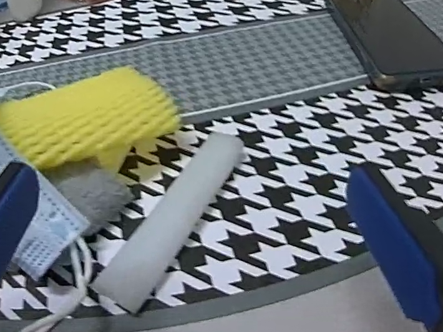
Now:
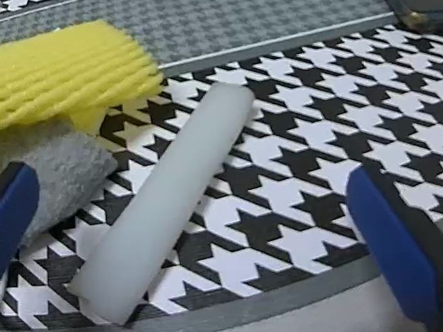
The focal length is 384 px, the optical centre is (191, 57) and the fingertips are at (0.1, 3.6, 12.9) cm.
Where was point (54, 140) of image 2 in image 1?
[84, 173]
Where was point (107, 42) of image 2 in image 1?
[135, 87]
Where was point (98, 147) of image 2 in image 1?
[119, 182]
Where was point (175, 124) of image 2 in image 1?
[178, 165]
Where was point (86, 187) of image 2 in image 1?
[106, 211]
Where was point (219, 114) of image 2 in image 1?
[215, 158]
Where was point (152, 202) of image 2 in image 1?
[160, 223]
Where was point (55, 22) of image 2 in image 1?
[75, 74]
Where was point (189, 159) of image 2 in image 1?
[190, 191]
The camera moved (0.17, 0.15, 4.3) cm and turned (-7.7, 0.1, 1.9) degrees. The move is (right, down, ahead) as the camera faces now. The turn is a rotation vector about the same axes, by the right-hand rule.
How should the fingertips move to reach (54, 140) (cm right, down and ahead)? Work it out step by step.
In image 1: (84, 173)
Lens distortion: significant, but it mostly cancels in the depth
Corrected for the turn = (84, 173) rotated by (7.7, -0.1, -1.9) degrees = (90, 122)
Disparity in x = 90 − 54 = 36 px
Pixels from centre = 90 − 191 = -101 px
Depth = (focal length × move right − pixels from centre × move ahead) ÷ disparity = (384 × 0.17 − (-101) × 4.3) ÷ 36 = (65.28 − (-434.3)) ÷ 36 = 499.58 ÷ 36 = 13.9 cm
Right of the camera ≈ -5.3 cm
Down from the camera ≈ 3.2 cm
Offset = (right, down, depth) − fingertips = (-5.3, 3.2, 13.9) − (0.1, 3.6, 12.9) = (-5.4, -0.4, 1.0) cm
If I closed now, would that point be between the fingertips? no
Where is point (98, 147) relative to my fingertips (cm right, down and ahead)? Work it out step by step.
In image 1: (119, 182)
Lens distortion: small
Corrected for the turn = (119, 182) rotated by (7.7, -0.1, -1.9) degrees = (124, 129)
Disparity in x = 124 − 98 = 26 px
Pixels from centre = 124 − 191 = -67 px
Depth = (focal length × move right − pixels from centre × move ahead) ÷ disparity = (384 × 0.17 − (-67) × 4.3) ÷ 26 = (65.28 − (-288.1)) ÷ 26 = 353.38 ÷ 26 = 13.6 cm
Right of the camera ≈ -3.4 cm
Down from the camera ≈ 3.3 cm
Offset = (right, down, depth) − fingertips = (-3.4, 3.3, 13.6) − (0.1, 3.6, 12.9) = (-3.5, -0.3, 0.7) cm
If I closed now, would that point be between the fingertips? maybe
